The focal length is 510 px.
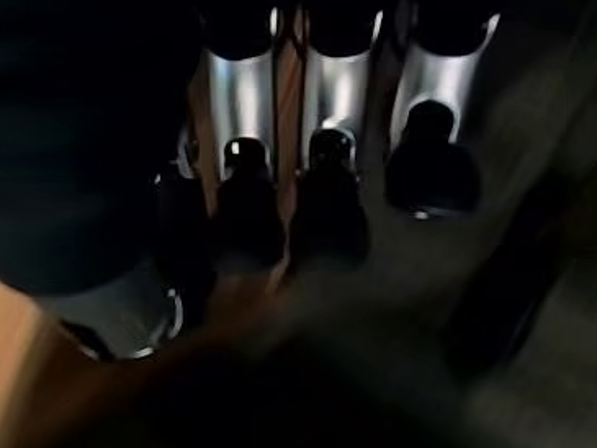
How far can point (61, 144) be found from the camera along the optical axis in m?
0.07

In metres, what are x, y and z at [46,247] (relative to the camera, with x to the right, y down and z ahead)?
(-0.041, 0.004, 0.080)

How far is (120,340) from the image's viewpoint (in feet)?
0.34

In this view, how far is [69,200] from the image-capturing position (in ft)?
0.25

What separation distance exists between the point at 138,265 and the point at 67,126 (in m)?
0.04

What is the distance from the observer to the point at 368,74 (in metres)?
0.13

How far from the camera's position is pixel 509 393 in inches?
23.80

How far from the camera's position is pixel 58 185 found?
0.07 m

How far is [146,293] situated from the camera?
101mm

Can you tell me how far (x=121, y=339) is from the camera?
0.10 meters

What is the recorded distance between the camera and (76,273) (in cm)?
8.7

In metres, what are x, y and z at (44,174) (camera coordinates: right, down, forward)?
(-0.036, -0.007, 0.071)

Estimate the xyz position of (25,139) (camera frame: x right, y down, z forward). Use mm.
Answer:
(-36, -11, 66)
